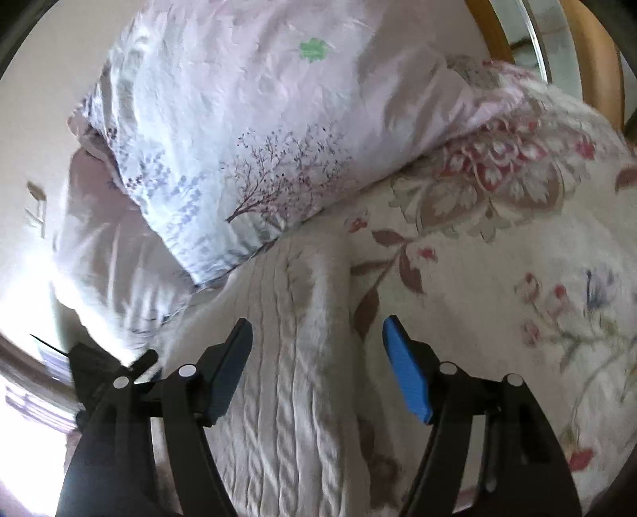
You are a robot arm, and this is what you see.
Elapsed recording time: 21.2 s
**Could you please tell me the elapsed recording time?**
21.2 seconds

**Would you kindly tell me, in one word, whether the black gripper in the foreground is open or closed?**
Open

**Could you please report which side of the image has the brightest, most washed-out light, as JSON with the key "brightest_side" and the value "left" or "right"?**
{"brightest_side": "left"}

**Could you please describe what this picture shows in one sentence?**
Two black gripper arms reach toward a bed with pale patterned pillows, a floral bedspread and a cream cable-knit item lying on it.

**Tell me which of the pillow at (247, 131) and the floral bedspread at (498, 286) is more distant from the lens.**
The pillow

